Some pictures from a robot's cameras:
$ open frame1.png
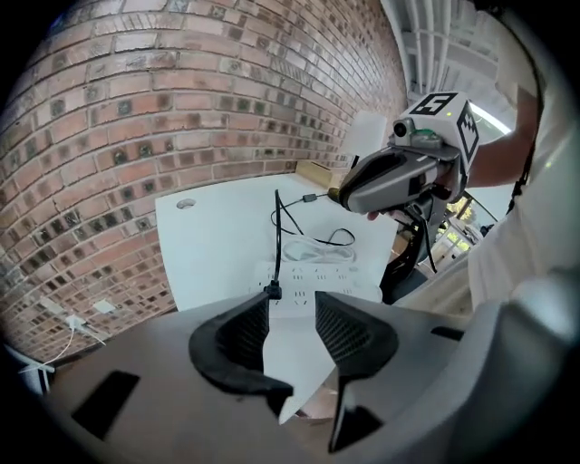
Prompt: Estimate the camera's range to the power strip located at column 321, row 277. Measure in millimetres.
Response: About 243 millimetres.

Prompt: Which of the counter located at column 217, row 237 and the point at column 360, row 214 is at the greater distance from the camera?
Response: The point at column 360, row 214.

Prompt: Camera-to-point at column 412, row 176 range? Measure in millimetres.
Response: About 97 millimetres.

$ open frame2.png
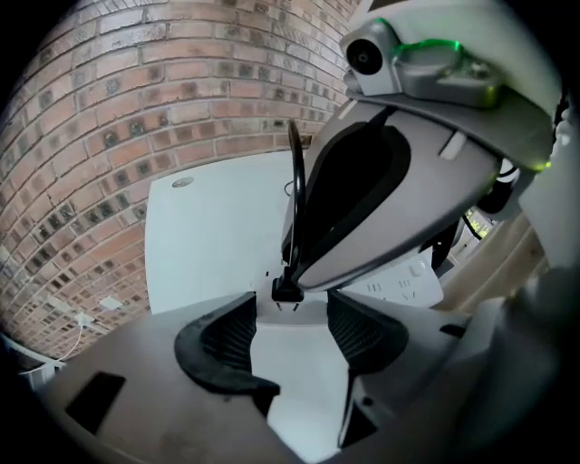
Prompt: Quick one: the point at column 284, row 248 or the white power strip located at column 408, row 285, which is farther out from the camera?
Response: The white power strip located at column 408, row 285.

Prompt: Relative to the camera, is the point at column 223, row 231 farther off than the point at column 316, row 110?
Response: No.

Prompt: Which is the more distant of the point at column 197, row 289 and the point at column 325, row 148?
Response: The point at column 197, row 289.

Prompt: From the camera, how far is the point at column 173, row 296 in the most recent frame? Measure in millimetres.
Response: About 114 millimetres.

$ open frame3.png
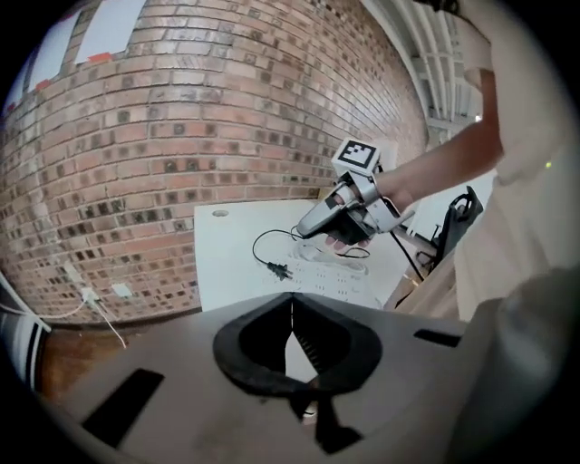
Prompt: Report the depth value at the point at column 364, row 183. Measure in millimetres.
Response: About 176 millimetres.

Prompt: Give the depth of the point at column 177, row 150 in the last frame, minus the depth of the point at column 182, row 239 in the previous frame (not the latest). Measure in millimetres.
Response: 181 millimetres.

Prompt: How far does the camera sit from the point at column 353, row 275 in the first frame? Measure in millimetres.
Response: About 246 millimetres.

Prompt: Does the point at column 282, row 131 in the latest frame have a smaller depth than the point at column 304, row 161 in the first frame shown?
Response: Yes.

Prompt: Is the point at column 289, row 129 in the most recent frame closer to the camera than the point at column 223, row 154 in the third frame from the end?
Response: No.

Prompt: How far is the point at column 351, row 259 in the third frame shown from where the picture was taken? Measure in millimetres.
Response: About 357 millimetres.

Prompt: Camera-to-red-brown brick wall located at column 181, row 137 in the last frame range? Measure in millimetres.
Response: About 337 millimetres.

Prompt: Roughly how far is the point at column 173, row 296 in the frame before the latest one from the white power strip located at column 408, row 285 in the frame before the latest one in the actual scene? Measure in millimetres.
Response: About 265 millimetres.

